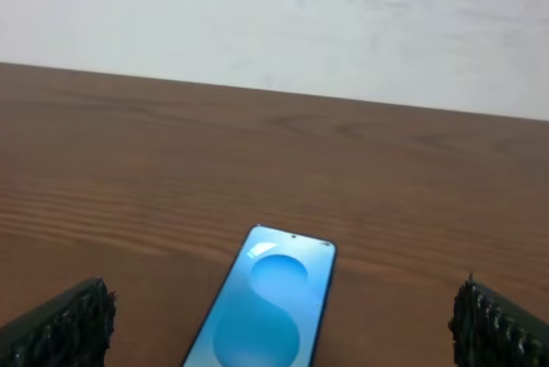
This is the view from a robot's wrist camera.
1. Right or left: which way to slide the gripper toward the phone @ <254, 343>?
Left, judging by the image.
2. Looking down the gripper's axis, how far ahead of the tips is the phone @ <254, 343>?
About 109 millimetres, forward only.
